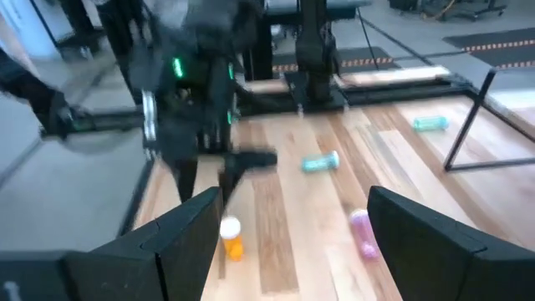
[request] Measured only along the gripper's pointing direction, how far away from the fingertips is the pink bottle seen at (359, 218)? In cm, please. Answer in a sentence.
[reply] Projected onto the approach axis, the distance from the fingertips to the pink bottle seen at (359, 218) comes to 22.8 cm.
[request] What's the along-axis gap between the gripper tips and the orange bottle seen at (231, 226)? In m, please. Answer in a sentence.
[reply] Moving straight along its axis, the tool tip reaches the level of the orange bottle seen at (231, 226) after 0.183 m.
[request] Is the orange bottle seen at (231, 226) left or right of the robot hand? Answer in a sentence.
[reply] Aligning the TCP with the orange bottle seen at (231, 226) requires a shift to the left.
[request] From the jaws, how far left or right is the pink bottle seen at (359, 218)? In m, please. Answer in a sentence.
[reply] The off-center distance of the pink bottle seen at (359, 218) from the gripper centerline is 0.114 m right.
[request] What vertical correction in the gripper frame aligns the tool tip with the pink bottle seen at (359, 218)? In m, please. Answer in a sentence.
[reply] The up/down offset of the pink bottle seen at (359, 218) from the tool axis, in the gripper frame, is 0.165 m down.
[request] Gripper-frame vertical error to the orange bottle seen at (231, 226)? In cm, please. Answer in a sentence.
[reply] The gripper's vertical error to the orange bottle seen at (231, 226), expressed in its own frame, is 14.5 cm down.
